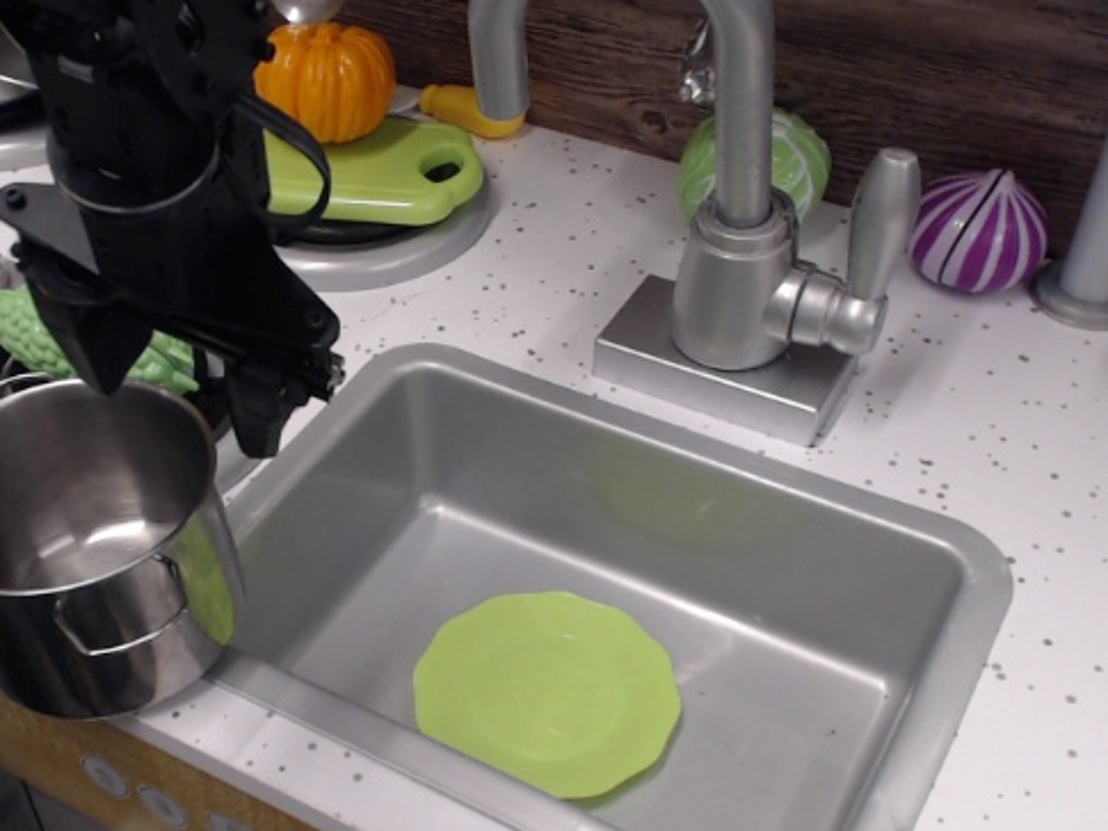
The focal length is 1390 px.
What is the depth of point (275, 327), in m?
0.356
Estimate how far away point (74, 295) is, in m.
0.380
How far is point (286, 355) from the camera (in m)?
0.366
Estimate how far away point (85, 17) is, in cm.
25.6
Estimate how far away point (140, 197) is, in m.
0.317
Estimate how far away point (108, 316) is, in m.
0.404
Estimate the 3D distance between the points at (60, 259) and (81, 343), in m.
0.027
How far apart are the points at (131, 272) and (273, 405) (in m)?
0.051
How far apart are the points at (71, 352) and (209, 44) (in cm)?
13.5
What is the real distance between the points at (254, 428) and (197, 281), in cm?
5.0
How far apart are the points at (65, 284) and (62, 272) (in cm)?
0.4
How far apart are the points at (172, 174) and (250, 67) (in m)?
0.030
